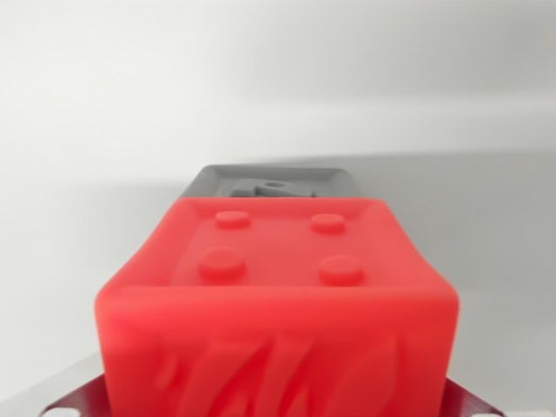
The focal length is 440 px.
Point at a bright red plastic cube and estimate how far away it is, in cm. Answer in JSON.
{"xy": [257, 307], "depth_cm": 6.7}
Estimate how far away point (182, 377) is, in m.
0.071
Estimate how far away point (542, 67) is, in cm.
15.8
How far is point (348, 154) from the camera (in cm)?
16.6
